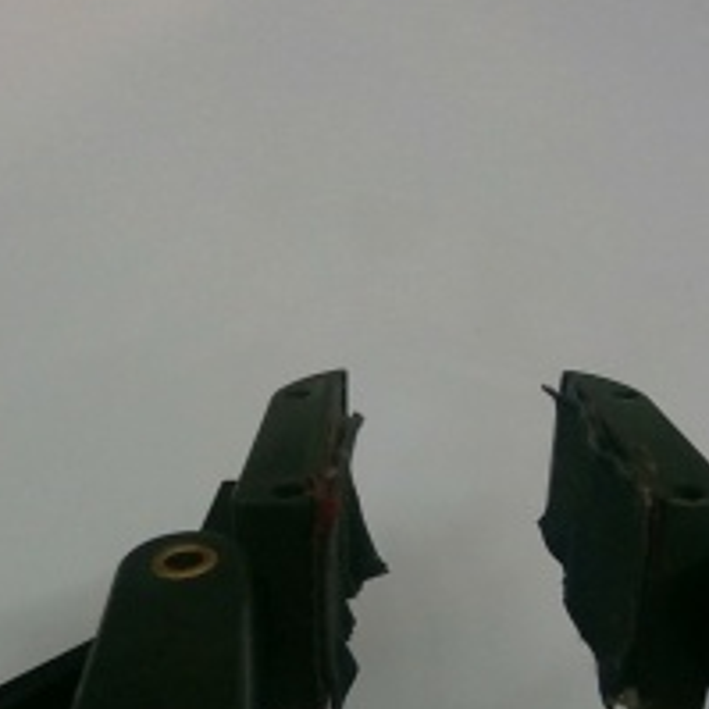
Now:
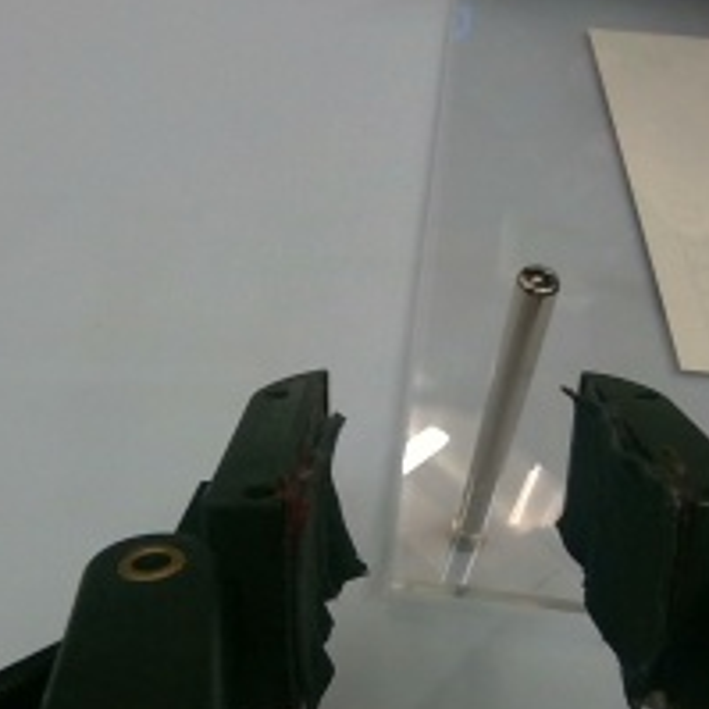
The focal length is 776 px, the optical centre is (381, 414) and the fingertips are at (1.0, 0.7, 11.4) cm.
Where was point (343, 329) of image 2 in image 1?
[690, 387]
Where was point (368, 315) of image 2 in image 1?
out of view
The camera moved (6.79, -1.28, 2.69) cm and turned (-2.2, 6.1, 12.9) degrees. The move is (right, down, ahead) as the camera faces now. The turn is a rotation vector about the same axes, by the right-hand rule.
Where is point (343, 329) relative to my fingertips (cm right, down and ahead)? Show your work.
Match in image 1: (690, 387)
Lens distortion: small
Without the rotation = (690, 387) rotated by (2.2, -6.1, -12.9) degrees = (583, 302)
Shift in x = 583 − 343 = 240 px
Pixels from centre = 583 − 381 = 202 px
Depth = (focal length × move right − pixels from centre × move ahead) / shift = (776 × 6.79 − 202 × 2.69) / 240 = (5269.04 − 543.38) / 240 = 4725.66 / 240 = 19.7 cm
Right of the camera = (x − centre x) × depth / focal length = (343 − 381) × 19.7 / 776 = -1.0 cm
Down from the camera = (y − centre y) × depth / focal length = (329 − 414) × 19.7 / 776 = -2.2 cm
Offset = (right, down, depth) − fingertips = (-1.0, -2.2, 19.7) − (1.0, 0.7, 11.4) = (-2.0, -2.9, 8.3) cm
Would the fingertips close on that exact spot? no
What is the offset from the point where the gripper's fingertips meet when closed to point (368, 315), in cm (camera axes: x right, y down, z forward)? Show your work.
Match in image 1: out of view, so can't triangulate
Estimated depth ≈ 20.3 cm
Right of the camera = (x − centre x) × depth / focal length = (368 − 381) × 20.3 / 776 = -0.3 cm
Down from the camera = (y − centre y) × depth / focal length = (315 − 414) × 20.3 / 776 = -2.6 cm
Offset = (right, down, depth) − fingertips = (-0.3, -2.6, 20.3) − (1.0, 0.7, 11.4) = (-1.3, -3.3, 8.9) cm
Would the fingertips close on that exact spot? no
